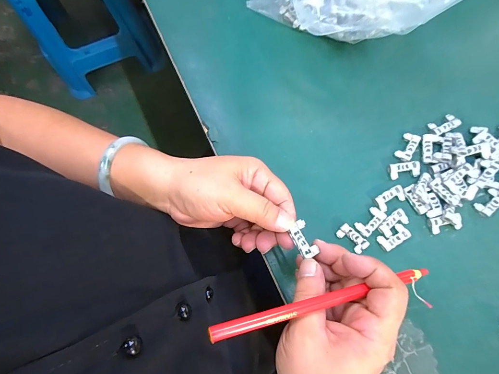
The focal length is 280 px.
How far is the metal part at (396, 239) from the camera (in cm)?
27.1
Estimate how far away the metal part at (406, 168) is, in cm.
28.3
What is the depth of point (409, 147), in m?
0.286
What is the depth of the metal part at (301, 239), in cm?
21.4
